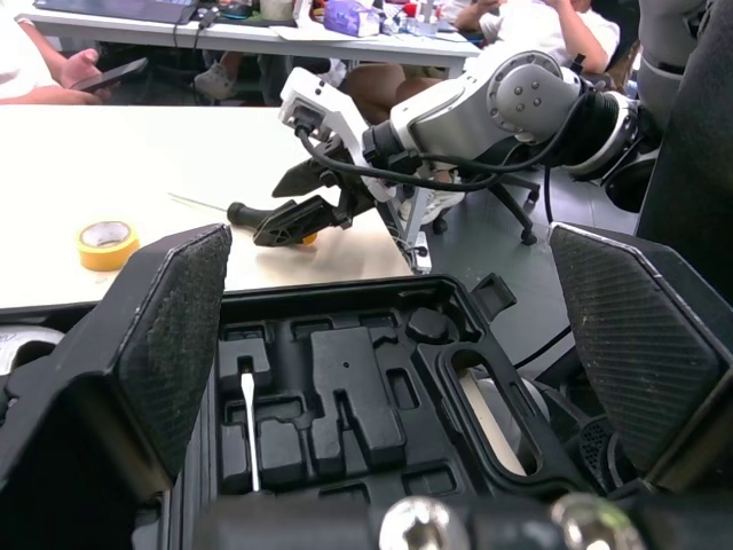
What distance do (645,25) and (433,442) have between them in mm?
308

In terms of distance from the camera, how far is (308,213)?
38.3 centimetres

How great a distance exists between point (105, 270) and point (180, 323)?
1.148 feet

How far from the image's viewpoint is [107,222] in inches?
15.64

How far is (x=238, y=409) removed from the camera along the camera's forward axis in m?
0.257

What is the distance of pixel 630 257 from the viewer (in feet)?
0.241

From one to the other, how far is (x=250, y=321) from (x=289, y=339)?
30 mm

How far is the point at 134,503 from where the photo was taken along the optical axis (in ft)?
0.214

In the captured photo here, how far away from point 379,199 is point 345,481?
21.3 centimetres

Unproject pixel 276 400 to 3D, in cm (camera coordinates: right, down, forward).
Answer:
(-5.2, 7.6, 26.7)

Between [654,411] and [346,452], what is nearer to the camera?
[654,411]

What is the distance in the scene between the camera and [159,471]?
66 mm

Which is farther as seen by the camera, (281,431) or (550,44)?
(550,44)

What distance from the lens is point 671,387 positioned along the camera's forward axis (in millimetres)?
64

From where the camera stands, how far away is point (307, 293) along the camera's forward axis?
315mm

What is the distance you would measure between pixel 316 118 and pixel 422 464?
253 millimetres

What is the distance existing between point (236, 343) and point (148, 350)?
23.3 centimetres

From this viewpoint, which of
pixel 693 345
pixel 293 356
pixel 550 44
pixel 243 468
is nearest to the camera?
pixel 693 345

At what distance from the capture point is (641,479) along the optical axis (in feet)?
0.231

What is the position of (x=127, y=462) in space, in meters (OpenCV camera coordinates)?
(-0.033, 0.026, 0.062)

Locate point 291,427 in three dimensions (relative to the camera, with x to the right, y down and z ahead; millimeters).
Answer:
(-40, 86, 249)

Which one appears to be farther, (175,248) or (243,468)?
(243,468)

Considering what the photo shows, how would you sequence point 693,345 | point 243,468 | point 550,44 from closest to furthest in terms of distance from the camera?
point 693,345
point 243,468
point 550,44
